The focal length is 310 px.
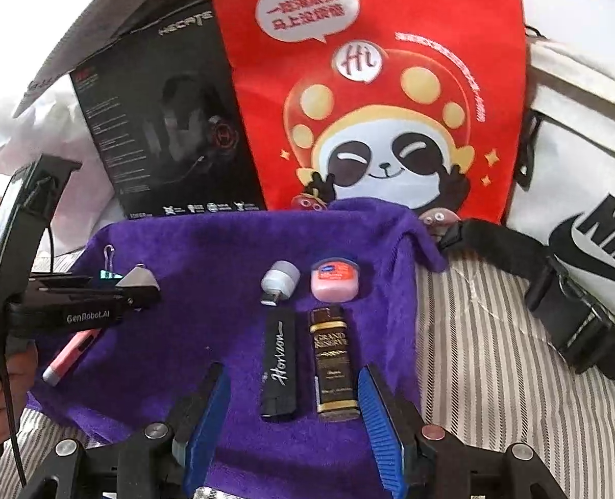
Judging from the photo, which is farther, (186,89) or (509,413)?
(186,89)

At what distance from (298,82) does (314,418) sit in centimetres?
23.3

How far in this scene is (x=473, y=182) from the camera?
0.232m

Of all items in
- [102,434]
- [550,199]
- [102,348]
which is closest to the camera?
[102,434]

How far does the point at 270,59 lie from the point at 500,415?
0.291 m

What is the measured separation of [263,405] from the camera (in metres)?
0.158

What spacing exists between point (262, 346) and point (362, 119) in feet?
0.596

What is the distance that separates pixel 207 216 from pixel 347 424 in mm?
217

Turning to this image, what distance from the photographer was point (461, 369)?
17.1 centimetres

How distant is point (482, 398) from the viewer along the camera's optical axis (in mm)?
152

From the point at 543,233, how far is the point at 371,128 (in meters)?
0.166

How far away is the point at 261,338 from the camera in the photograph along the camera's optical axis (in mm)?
206

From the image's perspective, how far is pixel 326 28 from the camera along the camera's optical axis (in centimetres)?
18.8

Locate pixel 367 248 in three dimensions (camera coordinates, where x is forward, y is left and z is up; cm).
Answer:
(24.4, -4.7, 0.1)

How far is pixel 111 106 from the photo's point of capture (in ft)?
0.885

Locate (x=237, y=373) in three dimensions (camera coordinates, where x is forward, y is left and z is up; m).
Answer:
(0.187, 0.045, -0.079)

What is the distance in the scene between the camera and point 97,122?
0.284 metres

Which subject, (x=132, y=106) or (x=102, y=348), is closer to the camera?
(x=102, y=348)

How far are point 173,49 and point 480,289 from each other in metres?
0.334

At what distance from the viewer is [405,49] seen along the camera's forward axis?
18.4 centimetres

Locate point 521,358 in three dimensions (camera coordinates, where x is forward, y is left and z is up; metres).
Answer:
(0.166, -0.147, -0.068)

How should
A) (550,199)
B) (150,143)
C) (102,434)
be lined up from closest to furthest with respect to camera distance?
(102,434) → (550,199) → (150,143)
